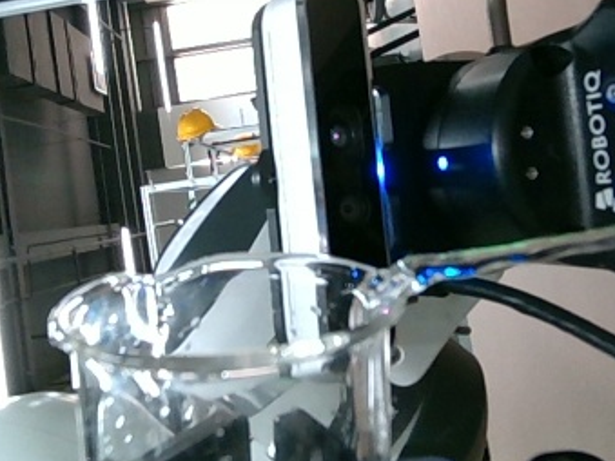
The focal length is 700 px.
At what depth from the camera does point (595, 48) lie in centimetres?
20.1

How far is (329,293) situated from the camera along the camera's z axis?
5.22 inches

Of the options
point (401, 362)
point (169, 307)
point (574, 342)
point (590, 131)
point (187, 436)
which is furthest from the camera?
point (574, 342)

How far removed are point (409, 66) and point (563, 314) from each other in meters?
0.10

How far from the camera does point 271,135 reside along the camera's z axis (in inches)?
9.08

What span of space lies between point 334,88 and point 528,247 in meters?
0.08

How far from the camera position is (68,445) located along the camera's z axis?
447 mm

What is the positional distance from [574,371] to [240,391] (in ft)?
2.54

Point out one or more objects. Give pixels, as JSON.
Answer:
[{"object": "clear cup", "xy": [229, 423]}]

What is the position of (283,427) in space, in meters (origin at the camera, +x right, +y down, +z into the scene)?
(-0.003, 0.027, 0.100)

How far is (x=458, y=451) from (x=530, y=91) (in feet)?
0.56

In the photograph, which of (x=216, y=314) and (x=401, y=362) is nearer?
(x=216, y=314)

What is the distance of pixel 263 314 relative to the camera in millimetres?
138

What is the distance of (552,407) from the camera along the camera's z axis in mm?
907

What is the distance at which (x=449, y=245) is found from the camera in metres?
0.24

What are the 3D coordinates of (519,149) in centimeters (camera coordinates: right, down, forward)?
(6.5, -2.5, 21.2)

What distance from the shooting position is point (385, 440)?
11.1 cm

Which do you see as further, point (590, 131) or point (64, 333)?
point (590, 131)
